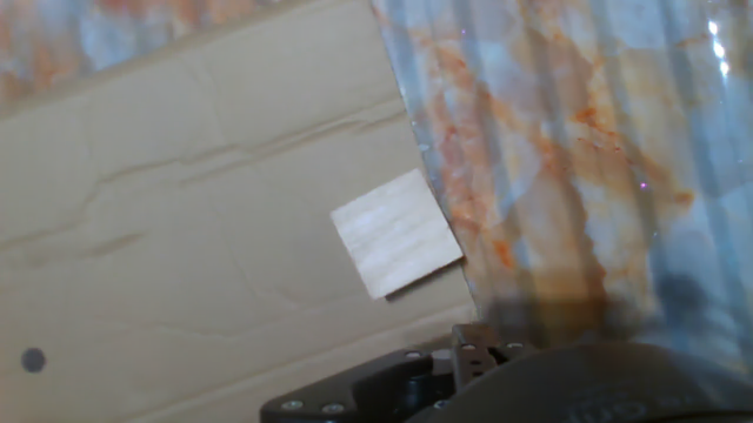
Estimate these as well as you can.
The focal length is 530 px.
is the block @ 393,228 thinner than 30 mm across No.
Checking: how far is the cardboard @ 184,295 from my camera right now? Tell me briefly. From the viewpoint of this photo, the cardboard @ 184,295 is 377 mm away.
